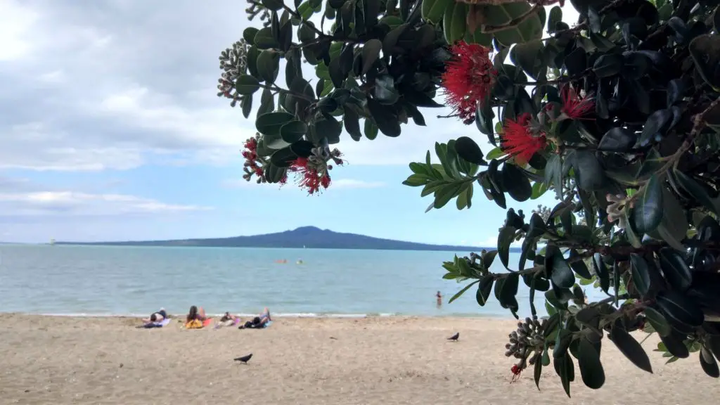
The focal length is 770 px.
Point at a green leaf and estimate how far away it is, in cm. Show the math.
Position in the image: (649, 207)
Endpoints: (643, 233), (656, 175)
Size in the image = sqrt((656 - 643)^2 + (233 - 175)^2) = 59 px
Physical size ≈ 5.4 cm
Distance from the camera = focal length * physical size / size in the image = 770 * 5.4 / 59 = 70.5 cm
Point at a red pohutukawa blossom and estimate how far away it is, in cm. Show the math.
Position in the image: (468, 79)
Endpoints: (463, 121), (472, 44)
Size in the image = sqrt((472 - 463)^2 + (121 - 44)^2) = 78 px
Physical size ≈ 8.9 cm
Distance from the camera = focal length * physical size / size in the image = 770 * 8.9 / 78 = 87.9 cm
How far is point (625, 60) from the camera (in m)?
0.853
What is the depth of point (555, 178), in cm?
78.6
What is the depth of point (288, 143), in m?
1.001
